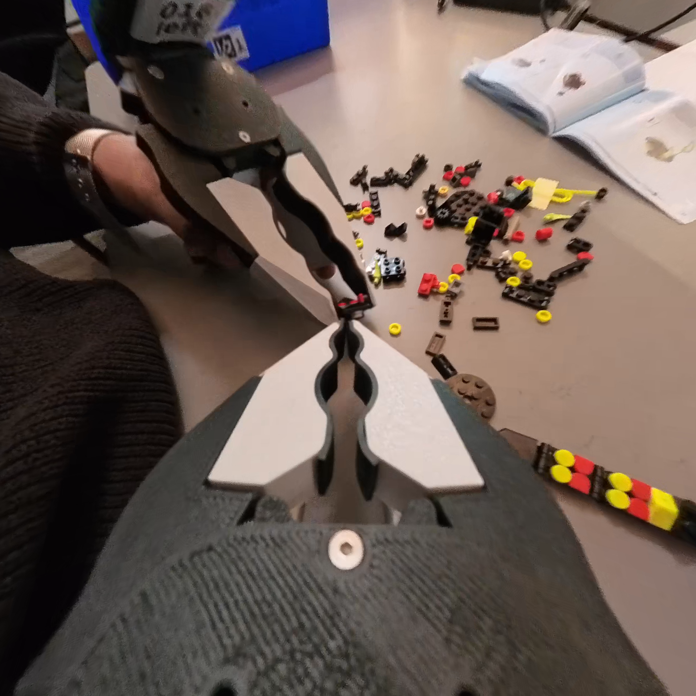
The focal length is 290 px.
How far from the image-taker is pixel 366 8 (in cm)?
44.0

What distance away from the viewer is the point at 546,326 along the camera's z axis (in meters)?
0.189

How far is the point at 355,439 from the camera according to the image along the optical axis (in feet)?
0.571

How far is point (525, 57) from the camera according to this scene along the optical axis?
0.304 m

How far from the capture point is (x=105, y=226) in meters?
0.254

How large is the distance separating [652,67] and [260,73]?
440 millimetres

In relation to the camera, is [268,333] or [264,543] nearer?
[264,543]

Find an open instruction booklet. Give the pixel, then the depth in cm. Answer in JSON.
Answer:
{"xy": [583, 86], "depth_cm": 26.3}

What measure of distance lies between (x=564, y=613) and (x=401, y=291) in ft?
0.625

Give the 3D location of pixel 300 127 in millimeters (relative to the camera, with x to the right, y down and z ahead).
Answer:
(-53, -247, 327)

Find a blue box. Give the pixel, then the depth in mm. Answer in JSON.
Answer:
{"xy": [286, 30], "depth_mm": 374}

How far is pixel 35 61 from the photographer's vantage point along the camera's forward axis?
27.48 inches

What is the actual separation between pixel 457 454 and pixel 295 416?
4.3cm

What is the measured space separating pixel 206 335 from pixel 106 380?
0.070 m

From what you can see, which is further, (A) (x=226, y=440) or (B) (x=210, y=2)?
(B) (x=210, y=2)

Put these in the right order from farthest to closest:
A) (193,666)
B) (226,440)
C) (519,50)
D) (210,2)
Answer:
(519,50)
(210,2)
(226,440)
(193,666)

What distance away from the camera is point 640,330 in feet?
0.589

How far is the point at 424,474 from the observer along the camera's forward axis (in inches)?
2.61

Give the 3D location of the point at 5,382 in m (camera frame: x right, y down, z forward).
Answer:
(-0.169, 0.017, 0.144)
